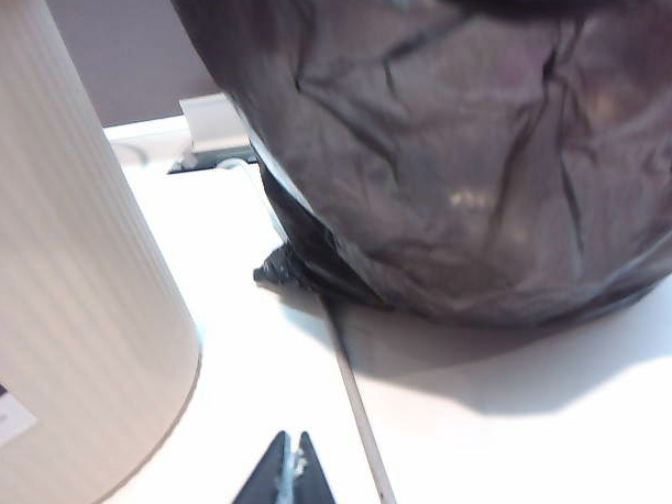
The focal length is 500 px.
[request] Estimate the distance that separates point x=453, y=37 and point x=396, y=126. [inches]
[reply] approximately 1.5 in
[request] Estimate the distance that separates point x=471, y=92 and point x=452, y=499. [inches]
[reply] approximately 7.0 in
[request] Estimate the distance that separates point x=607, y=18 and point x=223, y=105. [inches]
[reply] approximately 21.9 in
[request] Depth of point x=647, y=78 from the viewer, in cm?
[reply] approximately 13.9 cm
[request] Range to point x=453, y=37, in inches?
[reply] approximately 5.1 in
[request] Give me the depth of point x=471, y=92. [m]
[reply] approximately 0.145 m
